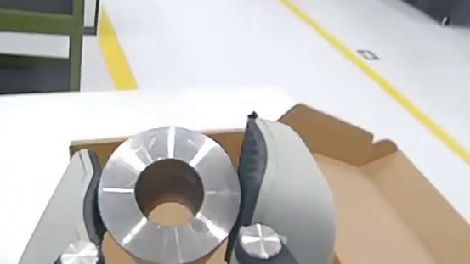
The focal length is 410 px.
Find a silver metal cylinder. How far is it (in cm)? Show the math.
Pixel: (169, 158)
Edges: (120, 245), (219, 145)
Apparent size = sqrt((219 - 120)^2 + (245 - 145)^2) = 141 px
Physical size ≈ 3.9 cm
Distance = focal length * physical size / apparent size = 410 * 3.9 / 141 = 11.3 cm
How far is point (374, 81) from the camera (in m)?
1.994
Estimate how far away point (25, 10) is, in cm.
112.6
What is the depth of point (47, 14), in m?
1.047
